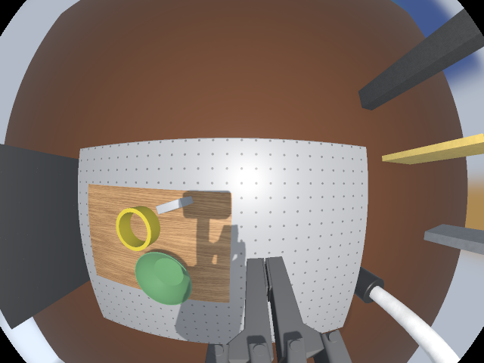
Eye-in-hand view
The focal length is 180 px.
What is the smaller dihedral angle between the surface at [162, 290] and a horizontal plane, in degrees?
around 51°
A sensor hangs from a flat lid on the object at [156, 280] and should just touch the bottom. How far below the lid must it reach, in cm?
around 4.2 cm
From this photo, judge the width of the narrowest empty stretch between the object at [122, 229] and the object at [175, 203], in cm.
around 4.5 cm
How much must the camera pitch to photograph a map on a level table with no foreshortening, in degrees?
around 3°
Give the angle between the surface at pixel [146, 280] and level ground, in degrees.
around 55°
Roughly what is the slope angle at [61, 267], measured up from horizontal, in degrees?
around 90°
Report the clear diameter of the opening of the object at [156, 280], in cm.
around 13.2 cm
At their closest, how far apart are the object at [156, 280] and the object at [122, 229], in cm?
around 1.0 cm
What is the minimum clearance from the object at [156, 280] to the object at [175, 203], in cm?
around 8.5 cm
